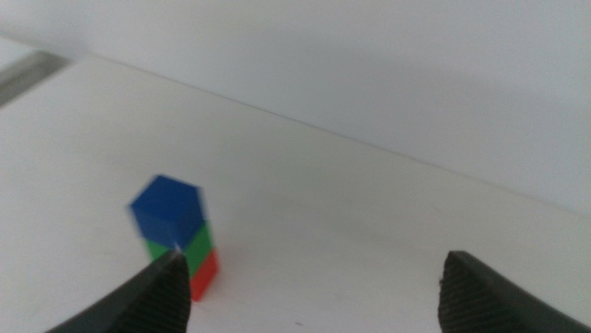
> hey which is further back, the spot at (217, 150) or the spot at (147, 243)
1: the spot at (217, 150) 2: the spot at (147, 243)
1
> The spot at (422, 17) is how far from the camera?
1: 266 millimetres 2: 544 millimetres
2
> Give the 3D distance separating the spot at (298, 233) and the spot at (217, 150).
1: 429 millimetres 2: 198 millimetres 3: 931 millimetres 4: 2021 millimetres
2
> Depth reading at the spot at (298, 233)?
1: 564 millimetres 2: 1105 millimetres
1
